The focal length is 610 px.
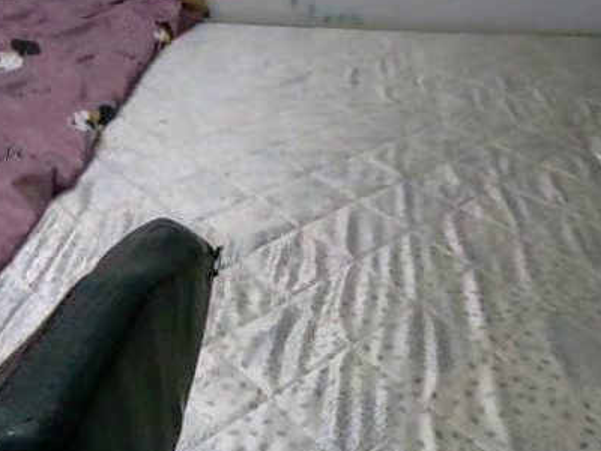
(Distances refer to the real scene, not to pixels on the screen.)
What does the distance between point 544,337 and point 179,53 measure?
36.92 inches

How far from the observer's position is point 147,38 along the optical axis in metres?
1.258

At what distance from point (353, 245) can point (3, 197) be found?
0.437 m

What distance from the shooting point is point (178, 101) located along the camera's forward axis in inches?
42.19

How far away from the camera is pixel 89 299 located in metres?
0.074

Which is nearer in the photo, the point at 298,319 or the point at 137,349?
the point at 137,349

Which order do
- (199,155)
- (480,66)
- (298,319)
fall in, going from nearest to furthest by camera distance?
(298,319)
(199,155)
(480,66)

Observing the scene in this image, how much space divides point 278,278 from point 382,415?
0.212 meters

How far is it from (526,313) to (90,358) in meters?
0.631

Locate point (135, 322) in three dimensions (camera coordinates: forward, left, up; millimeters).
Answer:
(73, 19, -11)

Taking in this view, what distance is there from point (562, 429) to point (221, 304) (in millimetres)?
357

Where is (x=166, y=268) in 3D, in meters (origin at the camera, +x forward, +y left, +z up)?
(0.084, 0.018, -0.006)

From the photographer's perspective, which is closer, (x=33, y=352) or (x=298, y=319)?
(x=33, y=352)

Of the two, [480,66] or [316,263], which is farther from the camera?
[480,66]

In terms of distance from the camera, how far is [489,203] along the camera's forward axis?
80.3 centimetres

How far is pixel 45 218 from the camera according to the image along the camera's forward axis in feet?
2.627

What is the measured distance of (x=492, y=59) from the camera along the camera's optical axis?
1.230 m

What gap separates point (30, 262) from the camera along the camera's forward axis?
73.0cm

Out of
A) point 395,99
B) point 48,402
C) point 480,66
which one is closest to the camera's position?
point 48,402

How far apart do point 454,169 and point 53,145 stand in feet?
1.872

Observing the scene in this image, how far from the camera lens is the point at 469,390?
55.2cm

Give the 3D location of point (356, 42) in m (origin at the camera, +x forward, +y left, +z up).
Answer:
(1.309, -0.122, 0.392)

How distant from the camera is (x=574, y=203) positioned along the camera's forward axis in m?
0.800
